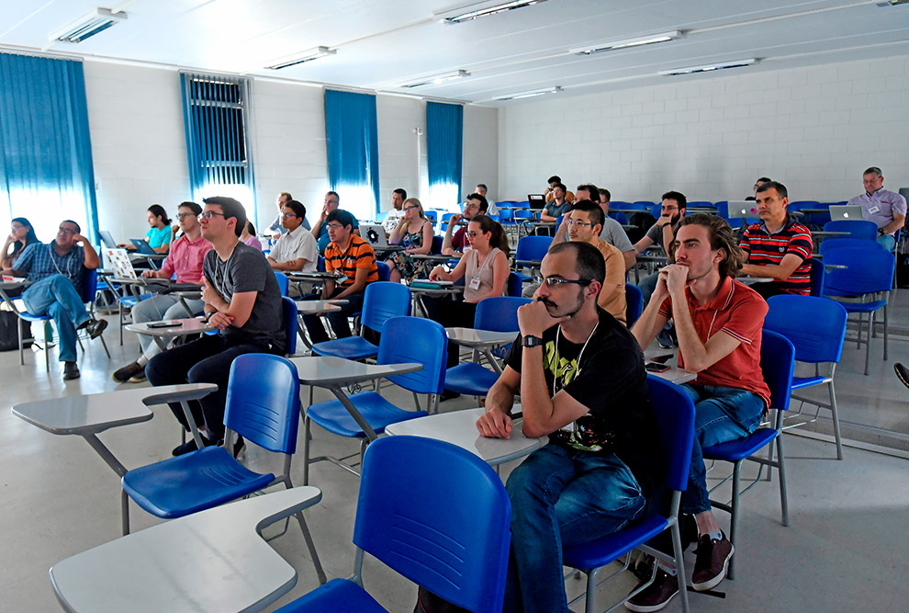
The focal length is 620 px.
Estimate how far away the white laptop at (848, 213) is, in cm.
668.4
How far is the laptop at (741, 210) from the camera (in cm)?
817.2
